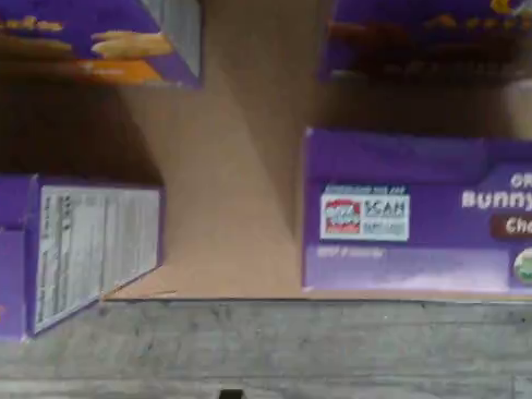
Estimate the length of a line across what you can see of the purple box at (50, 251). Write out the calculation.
Physical span ≈ 4.5 cm
Edge pixels: (50, 328), (51, 179)
Span in the image = √((51 − 50)² + (328 − 179)²) = 149 px
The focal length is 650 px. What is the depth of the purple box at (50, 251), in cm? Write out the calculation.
Distance = focal length × physical span ÷ span in the image = 650 × 4.5 ÷ 149 = 19.6 cm
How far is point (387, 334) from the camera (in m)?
0.45
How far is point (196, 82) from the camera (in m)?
0.37
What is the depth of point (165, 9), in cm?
26.8
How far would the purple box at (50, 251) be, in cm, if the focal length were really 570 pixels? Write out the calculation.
Distance = focal length × physical span ÷ span in the image = 570 × 4.5 ÷ 149 = 17.2 cm
